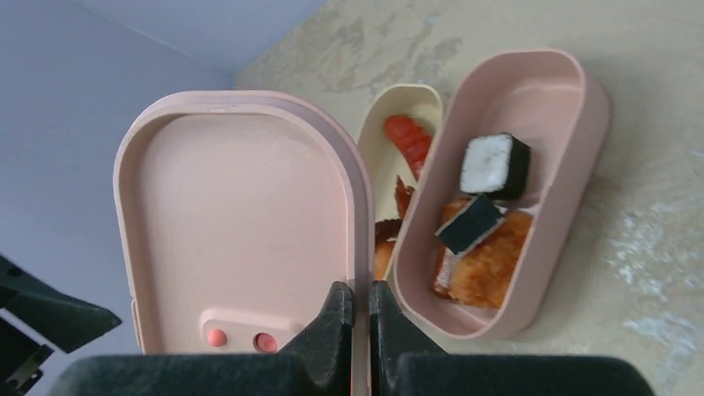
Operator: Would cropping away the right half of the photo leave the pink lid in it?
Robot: yes
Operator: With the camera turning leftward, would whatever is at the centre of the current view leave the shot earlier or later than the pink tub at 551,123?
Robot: later
